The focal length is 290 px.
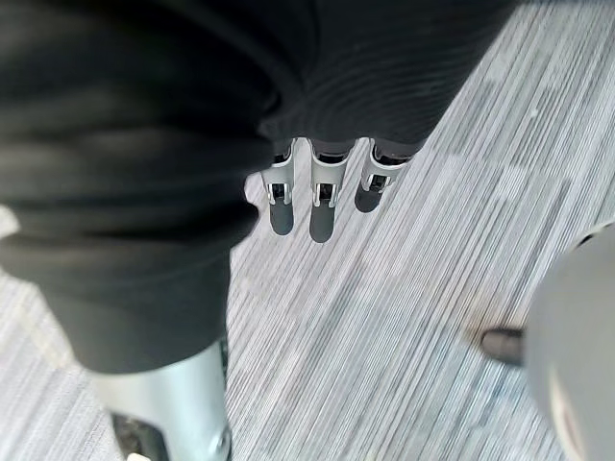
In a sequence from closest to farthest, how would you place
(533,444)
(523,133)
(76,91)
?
(76,91) < (533,444) < (523,133)

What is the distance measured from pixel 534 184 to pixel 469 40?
1.950ft

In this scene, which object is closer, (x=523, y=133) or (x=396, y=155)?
(x=396, y=155)

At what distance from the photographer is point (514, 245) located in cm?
48.9

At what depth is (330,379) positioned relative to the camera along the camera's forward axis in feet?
1.770

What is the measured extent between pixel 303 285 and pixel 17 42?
0.578m

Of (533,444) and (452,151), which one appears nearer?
(533,444)

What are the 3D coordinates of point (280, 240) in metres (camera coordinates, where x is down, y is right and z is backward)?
(-0.001, -0.044, -0.656)

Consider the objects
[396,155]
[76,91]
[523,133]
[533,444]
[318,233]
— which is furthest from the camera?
[523,133]

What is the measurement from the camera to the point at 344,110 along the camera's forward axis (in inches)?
2.42

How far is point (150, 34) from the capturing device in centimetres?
3.6

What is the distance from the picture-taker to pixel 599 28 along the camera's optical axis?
0.518 metres

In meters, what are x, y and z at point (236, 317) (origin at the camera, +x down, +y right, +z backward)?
(0.171, -0.140, -0.646)

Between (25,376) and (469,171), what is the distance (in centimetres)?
134.2

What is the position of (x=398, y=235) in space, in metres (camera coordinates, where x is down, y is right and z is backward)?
(-0.010, 0.192, -0.562)

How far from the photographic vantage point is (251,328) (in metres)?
0.625

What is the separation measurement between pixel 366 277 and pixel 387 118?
52.0 centimetres

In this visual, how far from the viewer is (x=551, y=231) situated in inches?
18.66

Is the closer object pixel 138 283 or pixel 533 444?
pixel 138 283

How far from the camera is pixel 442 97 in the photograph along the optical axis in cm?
6.1

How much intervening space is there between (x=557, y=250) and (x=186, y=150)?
1.990 feet

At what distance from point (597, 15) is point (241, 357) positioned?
0.977 meters

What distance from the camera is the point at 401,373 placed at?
1.649ft
